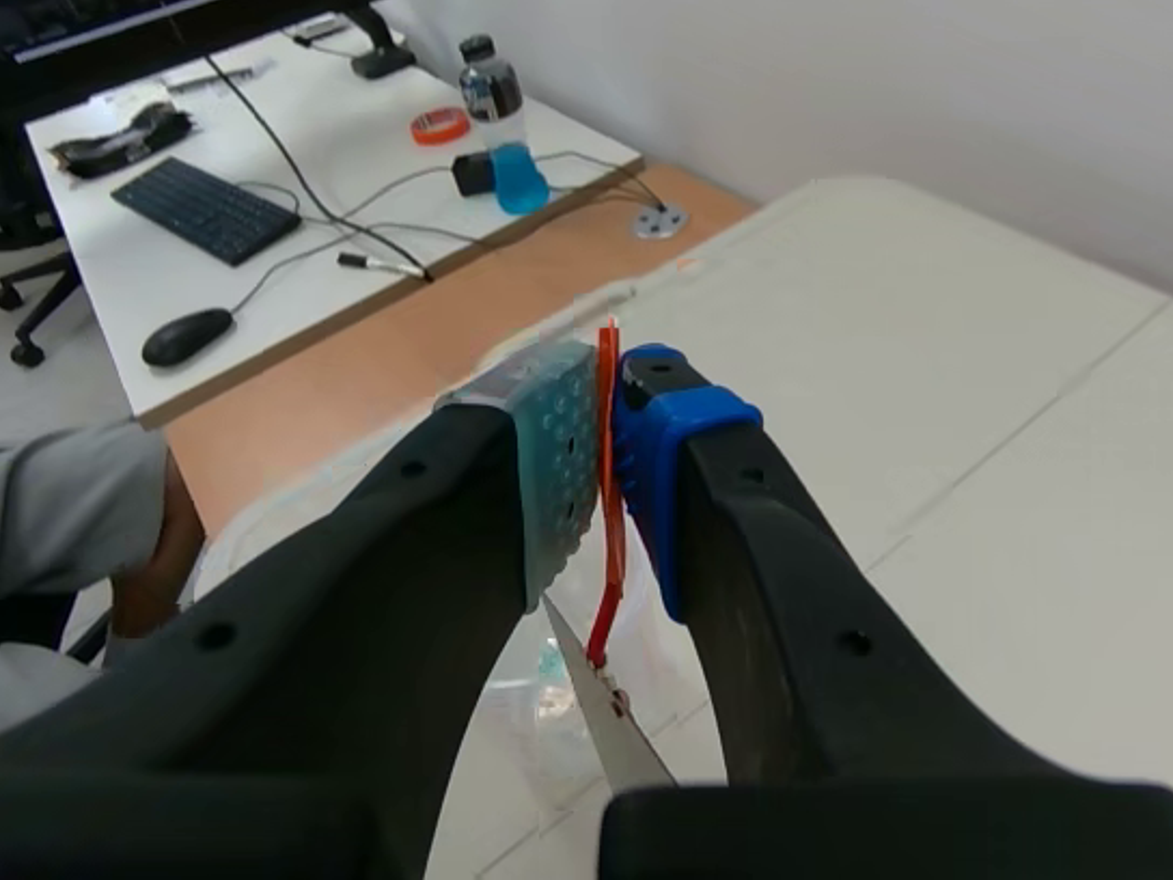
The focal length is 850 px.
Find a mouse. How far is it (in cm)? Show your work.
Position in the image: (184, 335)
Edge pixels: (147, 361), (224, 310)
Apparent span = sqrt((224 - 147)^2 + (361 - 310)^2) = 92 px
Real span: about 10.2 cm
Depth = focal length * real span / apparent span = 850 * 10.2 / 92 = 94.2 cm
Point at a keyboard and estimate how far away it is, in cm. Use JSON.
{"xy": [214, 205], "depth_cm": 124.2}
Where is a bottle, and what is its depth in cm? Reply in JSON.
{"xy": [486, 78], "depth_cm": 100.1}
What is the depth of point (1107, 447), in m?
0.442
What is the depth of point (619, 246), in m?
1.045
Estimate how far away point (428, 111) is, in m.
1.420
